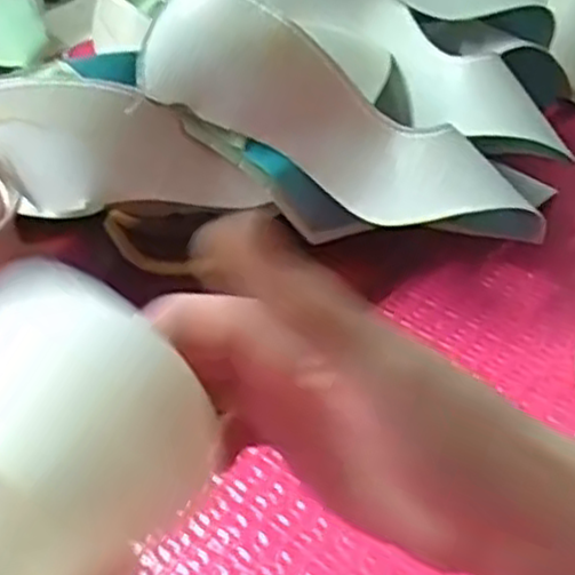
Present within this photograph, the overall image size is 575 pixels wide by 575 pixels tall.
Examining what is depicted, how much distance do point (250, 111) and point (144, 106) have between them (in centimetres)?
6.3

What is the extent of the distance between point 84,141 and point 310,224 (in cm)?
14.8

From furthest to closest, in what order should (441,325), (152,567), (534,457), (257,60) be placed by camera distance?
(441,325) > (257,60) > (152,567) > (534,457)

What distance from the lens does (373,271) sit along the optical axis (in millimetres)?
599

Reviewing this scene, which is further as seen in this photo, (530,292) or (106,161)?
(530,292)

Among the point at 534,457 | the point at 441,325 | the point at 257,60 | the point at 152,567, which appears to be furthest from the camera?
the point at 441,325

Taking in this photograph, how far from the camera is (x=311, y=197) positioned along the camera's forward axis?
52.6 cm

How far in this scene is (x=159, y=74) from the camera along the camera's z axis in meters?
0.49

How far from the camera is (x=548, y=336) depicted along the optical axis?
53.1cm

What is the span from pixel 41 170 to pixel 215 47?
12.6 cm

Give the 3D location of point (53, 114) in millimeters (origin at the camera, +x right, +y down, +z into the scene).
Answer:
(-135, -99, 486)

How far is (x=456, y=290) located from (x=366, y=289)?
69mm

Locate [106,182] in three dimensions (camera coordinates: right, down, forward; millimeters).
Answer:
(-106, -62, 497)

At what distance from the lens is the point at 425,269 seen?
0.59 metres

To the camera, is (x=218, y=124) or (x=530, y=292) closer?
(x=218, y=124)

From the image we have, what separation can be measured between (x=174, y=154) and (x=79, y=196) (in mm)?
62

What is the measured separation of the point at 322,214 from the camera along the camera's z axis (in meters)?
0.53

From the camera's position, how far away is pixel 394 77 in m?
0.58

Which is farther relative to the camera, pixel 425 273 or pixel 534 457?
pixel 425 273

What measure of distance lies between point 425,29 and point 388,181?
13.4 cm

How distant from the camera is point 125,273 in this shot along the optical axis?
61.5 cm

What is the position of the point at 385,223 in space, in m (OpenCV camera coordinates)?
(0.061, -0.039, 0.513)

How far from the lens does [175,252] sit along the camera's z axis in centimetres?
61.0
